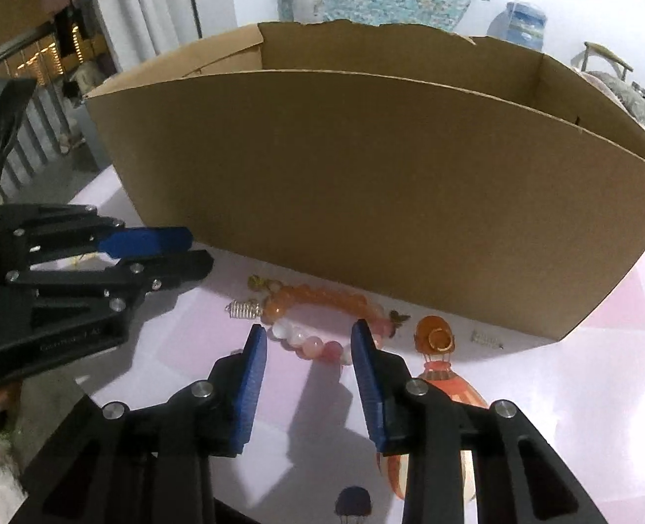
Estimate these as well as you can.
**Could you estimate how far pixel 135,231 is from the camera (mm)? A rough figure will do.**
145

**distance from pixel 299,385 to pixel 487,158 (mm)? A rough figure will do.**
116

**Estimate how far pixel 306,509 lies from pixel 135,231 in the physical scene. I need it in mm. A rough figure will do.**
162

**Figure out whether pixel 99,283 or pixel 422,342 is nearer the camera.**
pixel 99,283

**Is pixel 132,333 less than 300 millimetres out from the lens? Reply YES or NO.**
YES

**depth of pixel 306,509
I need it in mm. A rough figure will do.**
91

